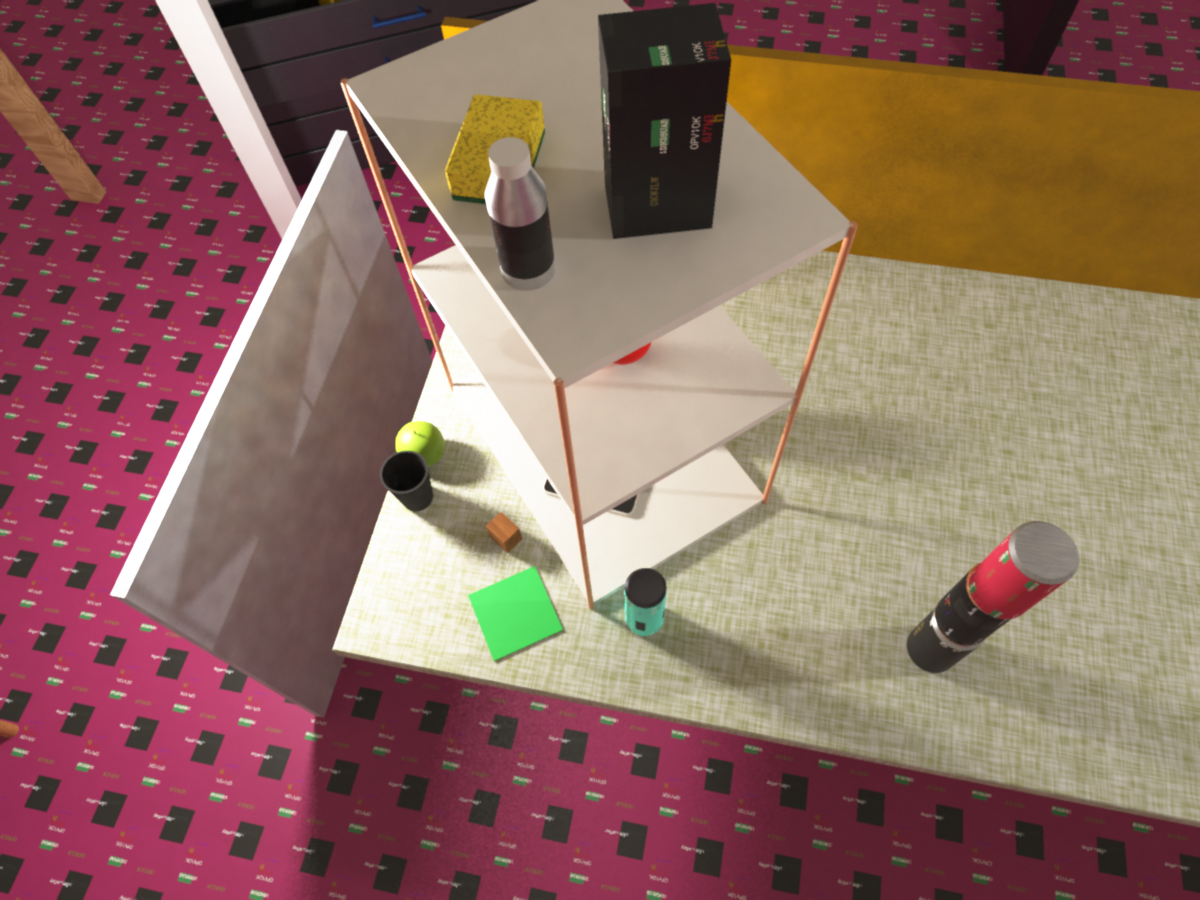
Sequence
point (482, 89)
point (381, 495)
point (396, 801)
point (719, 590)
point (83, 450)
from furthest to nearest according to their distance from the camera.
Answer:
point (83, 450) > point (381, 495) > point (396, 801) > point (719, 590) > point (482, 89)

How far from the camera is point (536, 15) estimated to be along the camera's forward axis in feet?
2.948

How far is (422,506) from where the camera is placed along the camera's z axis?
1.262 metres

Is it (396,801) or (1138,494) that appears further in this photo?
(396,801)

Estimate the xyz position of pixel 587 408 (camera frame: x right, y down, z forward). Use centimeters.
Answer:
(-1.5, -4.9, 100.0)

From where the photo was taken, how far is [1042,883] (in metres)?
1.605

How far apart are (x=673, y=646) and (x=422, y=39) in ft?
5.707

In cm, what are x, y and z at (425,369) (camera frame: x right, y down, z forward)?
(-42.5, -19.6, 207.4)

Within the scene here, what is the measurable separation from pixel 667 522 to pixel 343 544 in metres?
0.818

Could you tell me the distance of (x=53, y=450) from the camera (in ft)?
6.991

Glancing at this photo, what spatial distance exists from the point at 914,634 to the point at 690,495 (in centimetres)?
35.8

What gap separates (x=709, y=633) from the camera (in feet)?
3.842

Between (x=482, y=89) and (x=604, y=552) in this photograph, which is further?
(x=604, y=552)

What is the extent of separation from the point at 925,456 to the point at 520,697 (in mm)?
984

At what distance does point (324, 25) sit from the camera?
2053 mm

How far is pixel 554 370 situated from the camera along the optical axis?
2.251 feet

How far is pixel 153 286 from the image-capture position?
2.370 m
